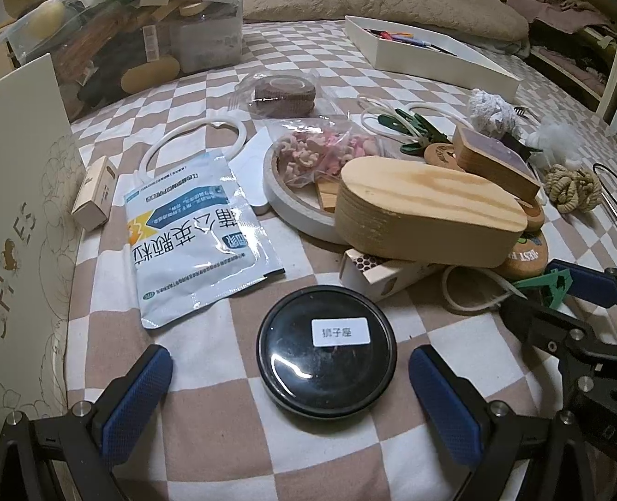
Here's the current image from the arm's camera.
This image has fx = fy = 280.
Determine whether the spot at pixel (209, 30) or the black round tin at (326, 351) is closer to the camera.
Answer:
black round tin at (326, 351)
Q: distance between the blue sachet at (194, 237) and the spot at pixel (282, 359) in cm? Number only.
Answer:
7.2
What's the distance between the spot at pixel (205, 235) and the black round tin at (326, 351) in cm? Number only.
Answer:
7.7
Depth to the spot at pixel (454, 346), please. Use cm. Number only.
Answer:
10.5
